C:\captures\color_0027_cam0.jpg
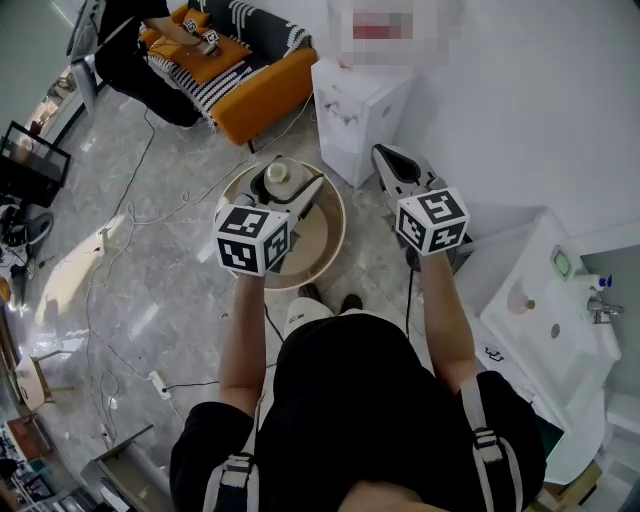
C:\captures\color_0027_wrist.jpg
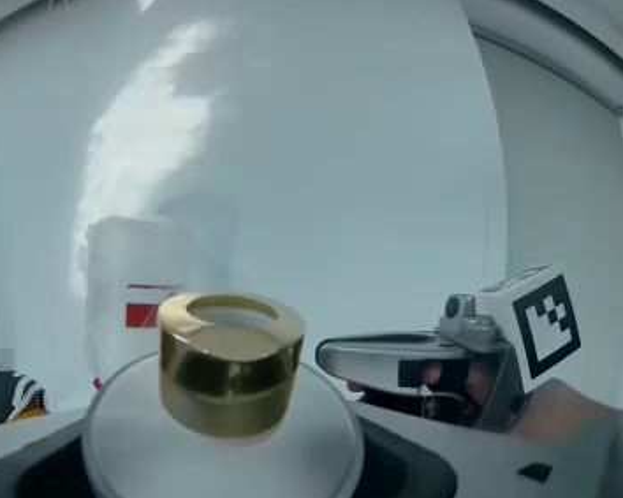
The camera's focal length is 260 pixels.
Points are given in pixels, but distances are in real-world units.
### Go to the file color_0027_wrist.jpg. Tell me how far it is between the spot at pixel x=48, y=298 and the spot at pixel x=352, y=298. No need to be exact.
About 113cm

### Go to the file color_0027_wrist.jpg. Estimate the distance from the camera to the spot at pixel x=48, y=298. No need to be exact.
About 68cm

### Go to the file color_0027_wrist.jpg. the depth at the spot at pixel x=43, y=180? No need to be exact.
About 72cm

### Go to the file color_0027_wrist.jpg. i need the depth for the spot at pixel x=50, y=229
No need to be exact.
About 70cm

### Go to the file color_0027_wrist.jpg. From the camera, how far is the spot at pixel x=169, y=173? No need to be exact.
About 79cm

